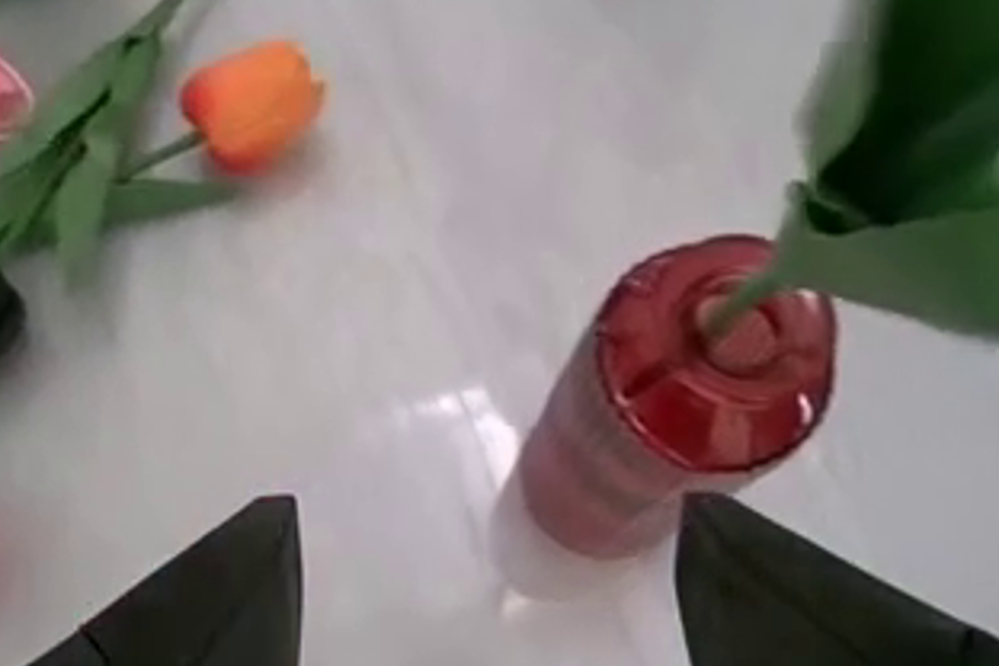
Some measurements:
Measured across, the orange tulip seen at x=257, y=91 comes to 40 mm.
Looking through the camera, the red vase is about 209 mm away.
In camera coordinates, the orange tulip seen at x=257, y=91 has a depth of 328 mm.
